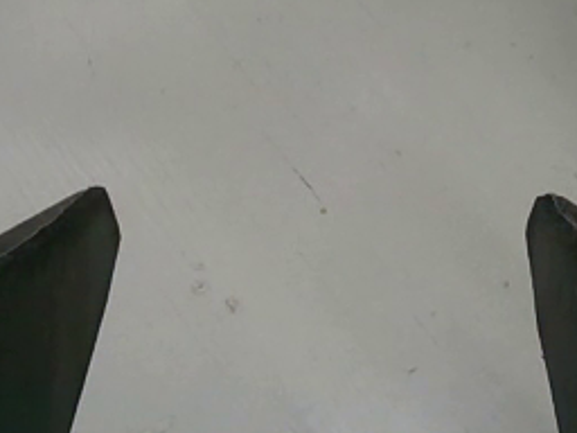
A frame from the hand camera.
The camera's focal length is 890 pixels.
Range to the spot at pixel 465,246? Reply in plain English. Roughly 12.3 inches from the viewpoint.
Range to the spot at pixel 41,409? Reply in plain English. Roughly 4.9 inches from the viewpoint.
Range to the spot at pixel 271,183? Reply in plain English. Roughly 13.5 inches from the viewpoint.
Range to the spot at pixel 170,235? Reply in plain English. Roughly 13.8 inches from the viewpoint.
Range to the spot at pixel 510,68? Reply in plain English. Roughly 12.7 inches from the viewpoint.
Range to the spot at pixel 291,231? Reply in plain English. Roughly 13.2 inches from the viewpoint.
